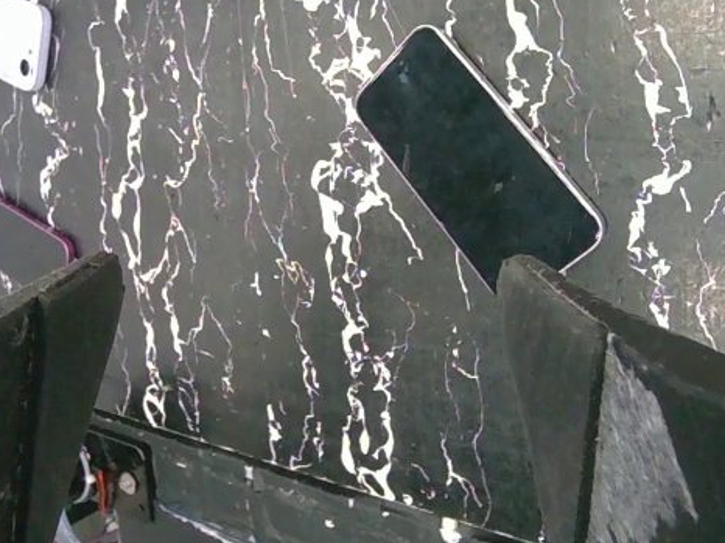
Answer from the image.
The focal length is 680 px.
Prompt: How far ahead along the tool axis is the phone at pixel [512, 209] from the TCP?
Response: About 0.130 metres

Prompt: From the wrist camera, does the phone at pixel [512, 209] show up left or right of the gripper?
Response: Right

